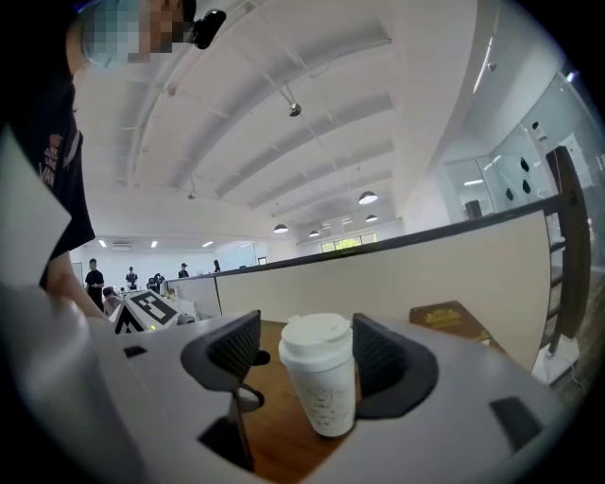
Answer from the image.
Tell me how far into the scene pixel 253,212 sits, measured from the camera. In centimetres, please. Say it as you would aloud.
five hundred fifty-four centimetres
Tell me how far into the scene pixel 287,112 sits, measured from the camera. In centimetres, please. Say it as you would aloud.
two hundred twenty-one centimetres
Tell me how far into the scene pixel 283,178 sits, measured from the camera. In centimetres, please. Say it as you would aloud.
four hundred twenty-six centimetres
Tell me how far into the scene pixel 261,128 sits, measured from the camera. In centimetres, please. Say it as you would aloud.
two hundred forty-four centimetres
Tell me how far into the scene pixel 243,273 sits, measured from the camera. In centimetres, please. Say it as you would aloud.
seventy-seven centimetres
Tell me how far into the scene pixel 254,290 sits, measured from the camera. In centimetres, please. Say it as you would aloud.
seventy-two centimetres
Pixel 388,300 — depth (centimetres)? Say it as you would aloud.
forty-two centimetres
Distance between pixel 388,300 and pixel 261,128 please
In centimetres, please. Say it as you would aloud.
three hundred fifty-two centimetres
